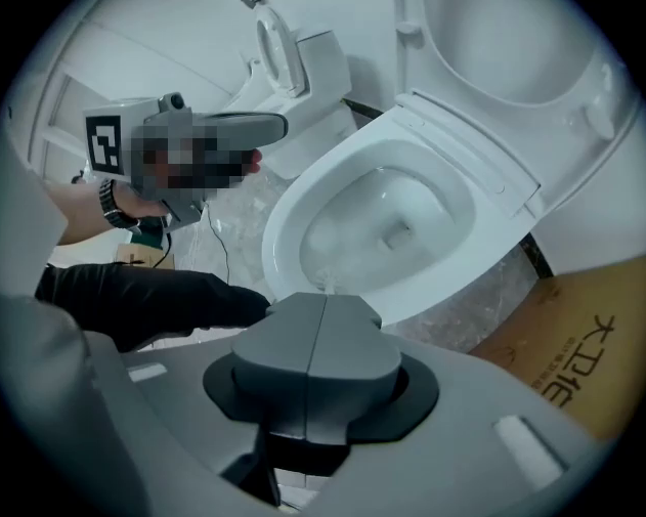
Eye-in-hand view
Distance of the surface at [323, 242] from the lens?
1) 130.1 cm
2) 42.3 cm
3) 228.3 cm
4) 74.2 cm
2)
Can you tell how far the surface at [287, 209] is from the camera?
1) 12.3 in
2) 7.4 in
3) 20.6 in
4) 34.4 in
1)
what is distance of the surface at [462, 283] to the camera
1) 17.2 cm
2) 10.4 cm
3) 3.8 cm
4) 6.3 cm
1)
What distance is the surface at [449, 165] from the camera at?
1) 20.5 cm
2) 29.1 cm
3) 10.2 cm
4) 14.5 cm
1)
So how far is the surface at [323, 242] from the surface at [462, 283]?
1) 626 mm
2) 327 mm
2)
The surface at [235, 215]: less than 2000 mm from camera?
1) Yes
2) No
1)
